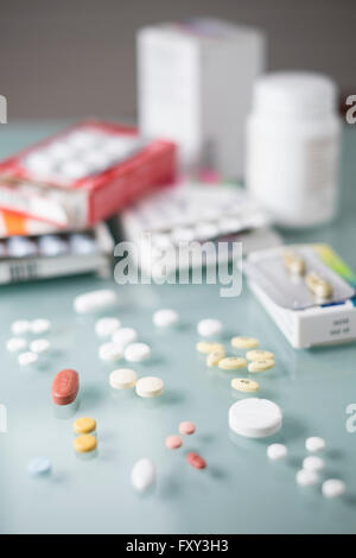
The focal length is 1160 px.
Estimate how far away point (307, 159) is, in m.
0.622
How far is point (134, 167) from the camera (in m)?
0.627
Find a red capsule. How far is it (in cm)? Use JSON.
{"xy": [65, 386], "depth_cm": 47.9}
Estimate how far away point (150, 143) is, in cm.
66.6
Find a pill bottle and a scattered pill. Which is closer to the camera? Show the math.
Pill bottle: at (294, 147), depth: about 61.8 cm
Scattered pill: at (255, 418), depth: about 45.9 cm
Compare the depths: 45.9 < 61.8
Closer to the camera: scattered pill
